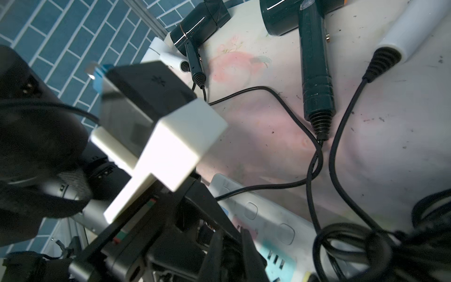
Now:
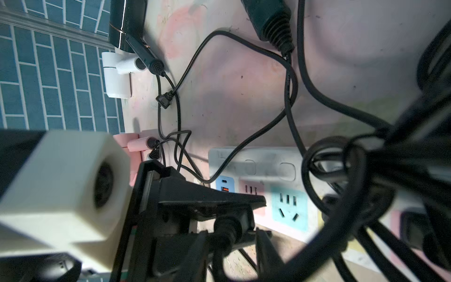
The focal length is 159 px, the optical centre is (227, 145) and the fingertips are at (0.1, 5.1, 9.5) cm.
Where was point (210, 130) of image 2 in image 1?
[221, 155]
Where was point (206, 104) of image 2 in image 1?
[229, 133]
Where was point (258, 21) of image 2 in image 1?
[309, 106]
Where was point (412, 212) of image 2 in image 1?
out of view
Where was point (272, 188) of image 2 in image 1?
[264, 241]
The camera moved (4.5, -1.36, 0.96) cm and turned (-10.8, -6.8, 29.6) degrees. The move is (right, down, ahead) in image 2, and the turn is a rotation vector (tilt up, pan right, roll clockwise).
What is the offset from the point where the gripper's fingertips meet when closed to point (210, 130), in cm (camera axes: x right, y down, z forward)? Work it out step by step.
Match in image 1: (221, 155)
Lens distortion: small
Corrected for the turn = (221, 155) rotated by (10.8, 6.8, -29.6) degrees = (237, 123)
Disparity in x = 237 - 210 = 27 px
Pixels from centre = 237 - 227 = 10 px
Depth = (focal length * move right - pixels from centre * move ahead) / disparity = (159 * 4.5 - 10 * 0.96) / 27 = (715.5 - 9.6) / 27 = 705.9 / 27 = 26.1 cm
Right of the camera = (x - centre x) * depth / focal length = (210 - 227) * 26.1 / 159 = -2.8 cm
Down from the camera = (y - centre y) * depth / focal length = (130 - 145) * 26.1 / 159 = -2.5 cm
Offset = (right, down, depth) - fingertips = (-2.8, -2.5, 26.1) - (0.1, 5.1, 9.5) = (-2.9, -7.6, 16.6) cm
Between the fingers? no
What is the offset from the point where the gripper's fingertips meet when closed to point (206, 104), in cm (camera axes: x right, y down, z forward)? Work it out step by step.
Match in image 1: (229, 133)
Lens distortion: small
Corrected for the turn = (229, 133) rotated by (10.8, 6.8, -29.6) degrees = (233, 99)
Disparity in x = 233 - 206 = 27 px
Pixels from centre = 233 - 227 = 6 px
Depth = (focal length * move right - pixels from centre * move ahead) / disparity = (159 * 4.5 - 6 * 0.96) / 27 = (715.5 - 5.76) / 27 = 709.74 / 27 = 26.3 cm
Right of the camera ≈ -3.4 cm
Down from the camera ≈ -6.4 cm
Offset = (right, down, depth) - fingertips = (-3.4, -6.4, 26.3) - (0.1, 5.1, 9.5) = (-3.5, -11.5, 16.8) cm
Between the fingers? no
